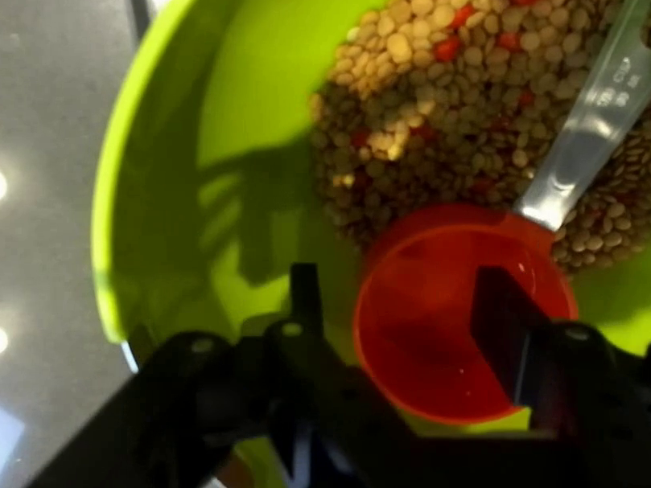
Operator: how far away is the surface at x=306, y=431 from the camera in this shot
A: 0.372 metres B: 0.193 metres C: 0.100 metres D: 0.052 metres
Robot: C
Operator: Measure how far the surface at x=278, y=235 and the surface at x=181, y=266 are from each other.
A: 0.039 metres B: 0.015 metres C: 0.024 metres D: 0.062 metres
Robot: A
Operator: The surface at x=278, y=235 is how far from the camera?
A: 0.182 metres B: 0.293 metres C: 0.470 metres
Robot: A
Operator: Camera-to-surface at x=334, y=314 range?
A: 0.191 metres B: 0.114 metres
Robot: A
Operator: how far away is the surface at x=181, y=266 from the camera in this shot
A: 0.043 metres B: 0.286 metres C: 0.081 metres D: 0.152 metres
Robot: D
